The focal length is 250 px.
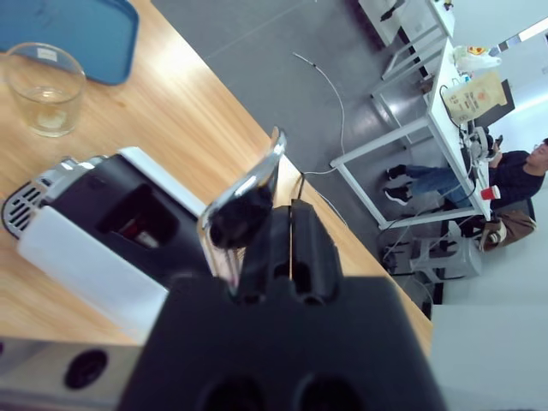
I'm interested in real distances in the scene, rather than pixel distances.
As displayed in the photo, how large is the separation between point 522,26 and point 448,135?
118.48 inches

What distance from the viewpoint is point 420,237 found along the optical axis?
2.420 m

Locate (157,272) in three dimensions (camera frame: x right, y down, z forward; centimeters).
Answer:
(-7.8, 3.5, 16.1)

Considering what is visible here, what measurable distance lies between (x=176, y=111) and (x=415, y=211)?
246.9cm

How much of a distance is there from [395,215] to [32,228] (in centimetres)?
245.4

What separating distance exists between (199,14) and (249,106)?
0.556 meters

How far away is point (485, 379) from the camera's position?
1661mm

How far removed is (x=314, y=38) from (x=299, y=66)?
0.442m

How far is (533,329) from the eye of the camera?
1.657 m

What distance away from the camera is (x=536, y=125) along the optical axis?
8.903ft

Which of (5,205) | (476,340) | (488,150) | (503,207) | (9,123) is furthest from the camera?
(503,207)

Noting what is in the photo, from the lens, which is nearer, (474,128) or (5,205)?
(5,205)

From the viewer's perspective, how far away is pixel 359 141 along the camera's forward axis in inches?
86.42

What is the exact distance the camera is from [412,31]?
332.6cm

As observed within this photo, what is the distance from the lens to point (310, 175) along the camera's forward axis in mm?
1712

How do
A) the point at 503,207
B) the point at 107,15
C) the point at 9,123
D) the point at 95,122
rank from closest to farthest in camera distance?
the point at 9,123 → the point at 95,122 → the point at 107,15 → the point at 503,207

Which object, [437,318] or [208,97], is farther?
[437,318]

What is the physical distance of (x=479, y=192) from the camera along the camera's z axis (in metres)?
1.493

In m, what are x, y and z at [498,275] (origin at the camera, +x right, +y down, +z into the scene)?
(1.829, 0.485, 2.109)

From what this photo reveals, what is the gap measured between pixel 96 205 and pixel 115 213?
1.1cm

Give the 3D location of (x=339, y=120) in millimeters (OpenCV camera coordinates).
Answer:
(479, -796, 2081)

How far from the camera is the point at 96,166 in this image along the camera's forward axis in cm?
15.5
